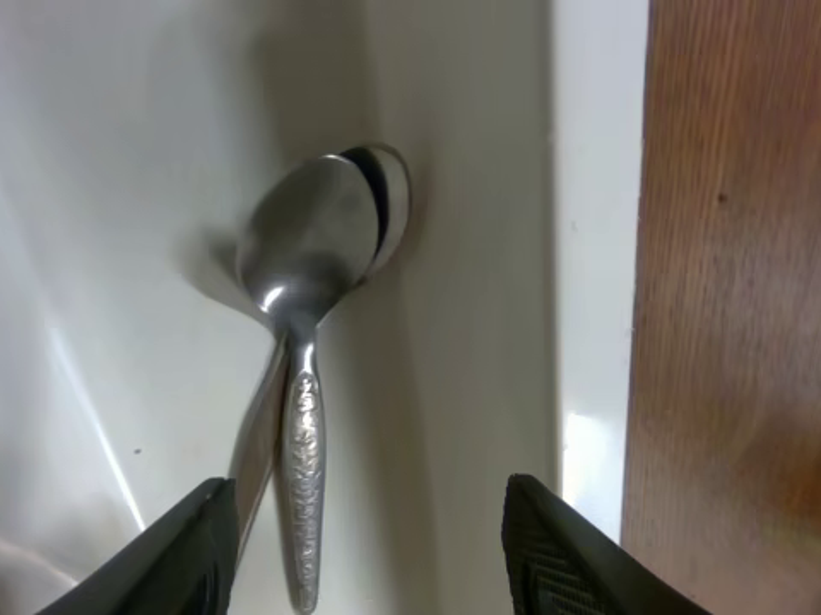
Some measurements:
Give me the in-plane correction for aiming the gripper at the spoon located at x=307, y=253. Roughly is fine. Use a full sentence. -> The gripper is lined up with the spoon located at x=307, y=253 once it moves 1 cm to the left and 3 cm up.
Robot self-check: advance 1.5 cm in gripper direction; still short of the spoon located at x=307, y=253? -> Yes.
